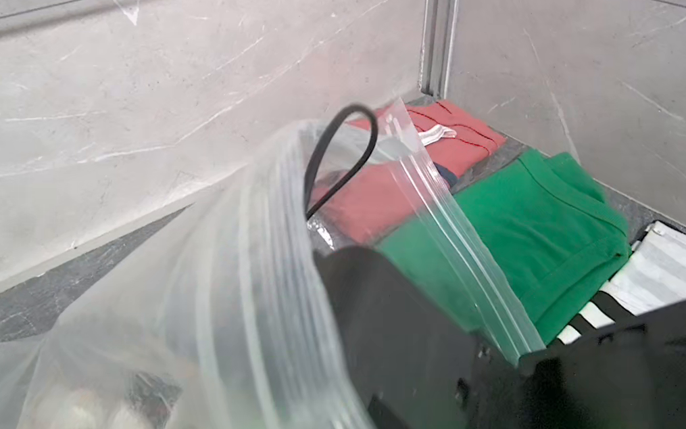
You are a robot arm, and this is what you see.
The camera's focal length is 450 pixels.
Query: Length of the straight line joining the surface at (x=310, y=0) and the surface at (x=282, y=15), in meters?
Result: About 0.047 meters.
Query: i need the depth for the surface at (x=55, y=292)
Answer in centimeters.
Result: About 46.3 centimeters.
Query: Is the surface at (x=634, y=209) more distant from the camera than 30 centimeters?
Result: Yes.
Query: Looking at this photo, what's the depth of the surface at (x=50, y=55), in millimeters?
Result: About 438 millimeters.
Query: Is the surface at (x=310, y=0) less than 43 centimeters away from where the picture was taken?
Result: No.
